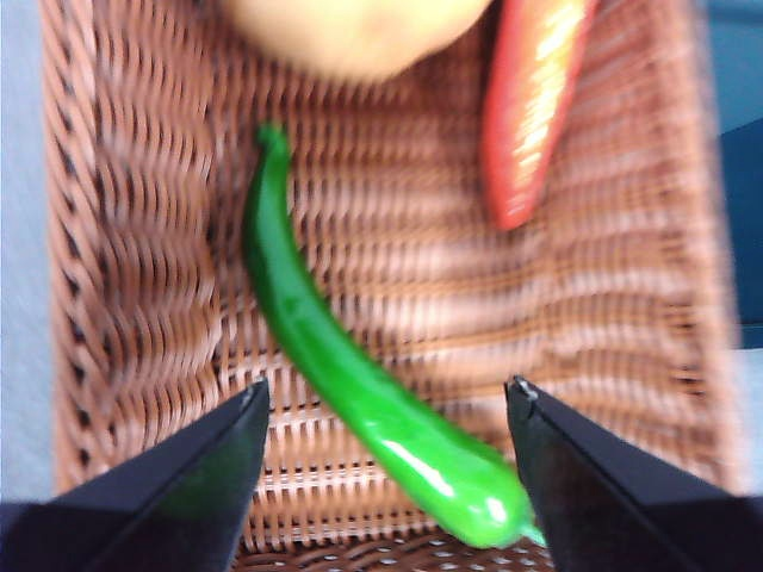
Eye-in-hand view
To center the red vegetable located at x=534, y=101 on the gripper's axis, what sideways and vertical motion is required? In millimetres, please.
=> right 52 millimetres and up 66 millimetres
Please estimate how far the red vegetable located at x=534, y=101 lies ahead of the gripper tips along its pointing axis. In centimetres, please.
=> ~9.3 centimetres
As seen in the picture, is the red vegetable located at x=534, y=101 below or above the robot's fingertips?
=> above
